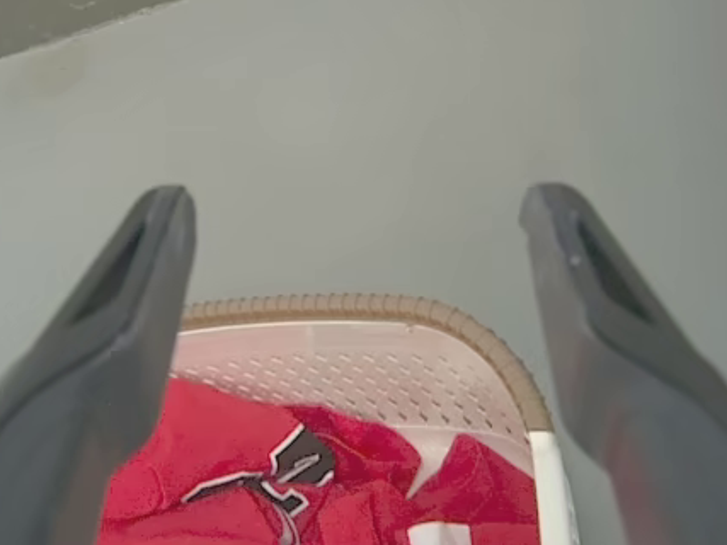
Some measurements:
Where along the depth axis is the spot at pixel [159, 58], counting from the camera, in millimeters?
It's about 660mm away.
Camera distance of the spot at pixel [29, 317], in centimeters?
The depth is 61.2cm.
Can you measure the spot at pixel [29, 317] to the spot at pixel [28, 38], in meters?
approx 0.278m
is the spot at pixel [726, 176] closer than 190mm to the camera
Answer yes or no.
No
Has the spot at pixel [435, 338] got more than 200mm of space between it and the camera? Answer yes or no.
Yes
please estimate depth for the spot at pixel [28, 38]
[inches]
Estimated at 28.6in.
